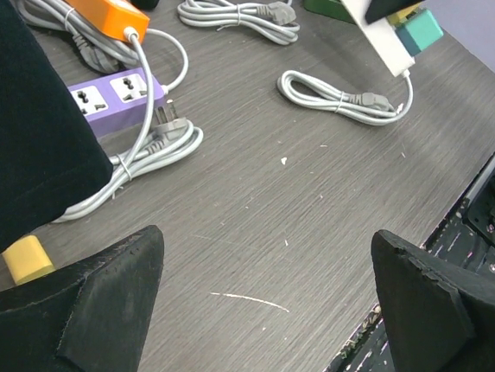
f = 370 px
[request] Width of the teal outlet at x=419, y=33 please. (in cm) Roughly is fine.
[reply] Around 5 cm
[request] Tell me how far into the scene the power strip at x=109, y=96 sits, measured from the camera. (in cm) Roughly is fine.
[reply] Around 39 cm
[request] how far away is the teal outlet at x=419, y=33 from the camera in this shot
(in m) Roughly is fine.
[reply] Around 0.47 m
